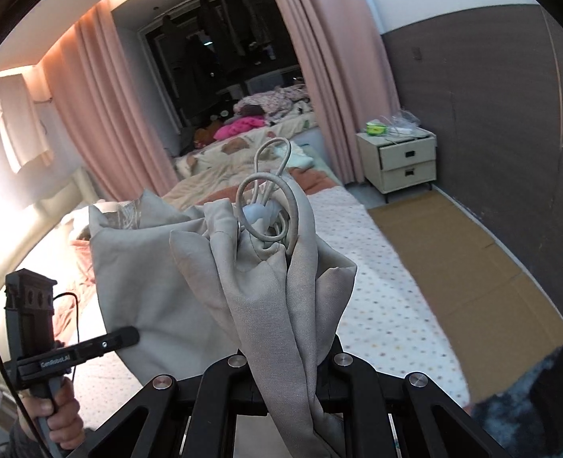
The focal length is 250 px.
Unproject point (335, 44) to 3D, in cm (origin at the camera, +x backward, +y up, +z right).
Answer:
(-129.7, 126.6, 35.5)

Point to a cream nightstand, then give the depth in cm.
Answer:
(403, 163), 135.3 cm

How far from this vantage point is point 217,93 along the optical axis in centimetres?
208.4

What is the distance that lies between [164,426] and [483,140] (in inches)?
56.02

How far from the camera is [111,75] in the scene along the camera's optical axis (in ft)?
4.091

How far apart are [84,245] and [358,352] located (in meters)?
1.532

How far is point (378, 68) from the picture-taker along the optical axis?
139.7 centimetres

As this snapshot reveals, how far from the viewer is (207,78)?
185.4 centimetres

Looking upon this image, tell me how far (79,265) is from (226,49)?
192.0 centimetres

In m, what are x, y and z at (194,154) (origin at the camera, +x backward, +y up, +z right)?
(-1.847, 0.615, -0.706)

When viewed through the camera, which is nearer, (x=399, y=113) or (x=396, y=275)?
(x=396, y=275)

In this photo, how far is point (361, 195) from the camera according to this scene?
5.695 feet

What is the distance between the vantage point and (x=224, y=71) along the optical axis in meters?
1.734

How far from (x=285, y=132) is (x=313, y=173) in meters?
0.783

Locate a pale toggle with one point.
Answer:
(256, 215)

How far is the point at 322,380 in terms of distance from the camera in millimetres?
70

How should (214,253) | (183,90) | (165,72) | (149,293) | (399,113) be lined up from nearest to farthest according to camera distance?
(214,253) < (149,293) < (399,113) < (183,90) < (165,72)

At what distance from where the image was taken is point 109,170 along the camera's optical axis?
66.51 inches
